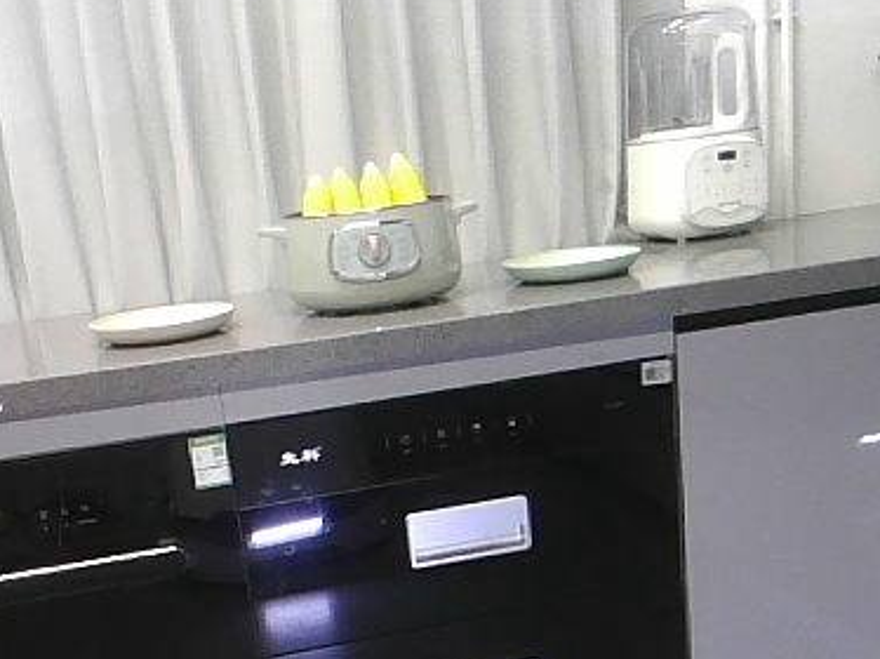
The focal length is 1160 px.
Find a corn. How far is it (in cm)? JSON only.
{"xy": [370, 187], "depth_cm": 168.7}
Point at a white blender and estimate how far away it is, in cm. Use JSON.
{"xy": [692, 123], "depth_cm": 198.2}
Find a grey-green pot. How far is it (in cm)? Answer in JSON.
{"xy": [372, 255], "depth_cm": 151.0}
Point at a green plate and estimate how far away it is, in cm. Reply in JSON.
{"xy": [570, 260], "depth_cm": 173.1}
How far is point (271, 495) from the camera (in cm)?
146.3
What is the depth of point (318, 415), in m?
1.448
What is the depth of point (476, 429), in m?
1.493
